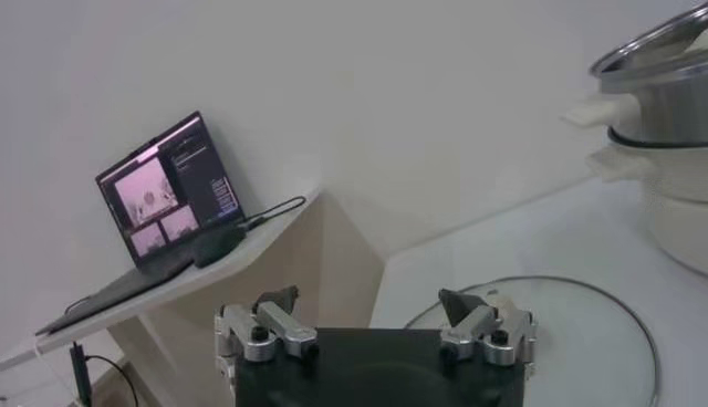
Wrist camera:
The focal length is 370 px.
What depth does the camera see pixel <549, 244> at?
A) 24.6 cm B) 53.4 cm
B)
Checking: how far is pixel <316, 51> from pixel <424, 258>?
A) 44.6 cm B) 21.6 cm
A)
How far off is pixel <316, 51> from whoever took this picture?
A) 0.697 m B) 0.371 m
A)
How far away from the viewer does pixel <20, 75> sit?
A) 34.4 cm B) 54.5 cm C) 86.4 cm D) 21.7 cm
C)
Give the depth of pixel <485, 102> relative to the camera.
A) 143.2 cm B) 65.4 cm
B)
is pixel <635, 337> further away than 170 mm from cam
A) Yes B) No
A)
